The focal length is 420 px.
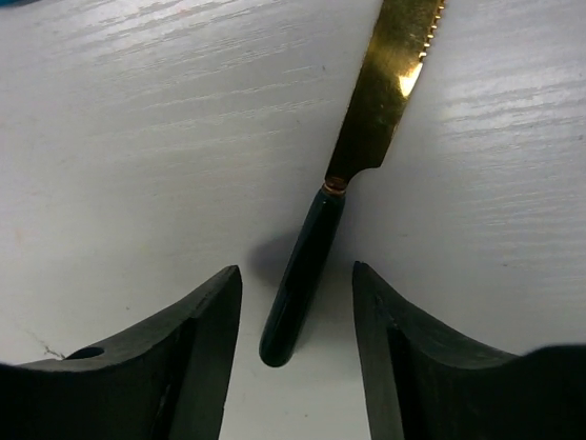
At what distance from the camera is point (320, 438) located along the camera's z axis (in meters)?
0.20

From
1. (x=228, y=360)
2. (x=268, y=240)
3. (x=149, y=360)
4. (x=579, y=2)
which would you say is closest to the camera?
(x=149, y=360)

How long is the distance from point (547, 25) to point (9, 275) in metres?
0.22

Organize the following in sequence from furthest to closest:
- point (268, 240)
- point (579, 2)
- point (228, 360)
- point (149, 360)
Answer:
point (268, 240) → point (228, 360) → point (579, 2) → point (149, 360)

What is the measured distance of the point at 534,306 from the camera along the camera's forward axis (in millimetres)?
143

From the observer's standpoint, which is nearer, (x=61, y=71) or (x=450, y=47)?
(x=450, y=47)

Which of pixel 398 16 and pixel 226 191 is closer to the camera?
pixel 398 16

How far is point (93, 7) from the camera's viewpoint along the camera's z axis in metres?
0.12

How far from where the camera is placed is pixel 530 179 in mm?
122

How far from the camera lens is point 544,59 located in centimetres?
10.7

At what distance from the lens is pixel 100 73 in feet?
0.43

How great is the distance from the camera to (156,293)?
0.568ft

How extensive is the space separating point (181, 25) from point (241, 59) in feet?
0.06

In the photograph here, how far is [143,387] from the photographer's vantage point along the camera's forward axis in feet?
0.21

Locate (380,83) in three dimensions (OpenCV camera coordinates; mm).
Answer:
(25, -39, 117)

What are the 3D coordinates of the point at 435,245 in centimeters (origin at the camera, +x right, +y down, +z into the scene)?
(4.8, 0.9, 13.9)

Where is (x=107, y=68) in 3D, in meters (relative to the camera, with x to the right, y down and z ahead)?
(-0.057, -0.047, 0.131)

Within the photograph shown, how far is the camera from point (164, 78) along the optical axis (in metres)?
0.13

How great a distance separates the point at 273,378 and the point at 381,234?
0.290 feet

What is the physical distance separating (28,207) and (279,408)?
13.7 centimetres

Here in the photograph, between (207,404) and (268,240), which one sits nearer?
(207,404)

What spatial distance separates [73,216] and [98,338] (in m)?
0.06

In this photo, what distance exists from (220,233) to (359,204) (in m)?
0.05
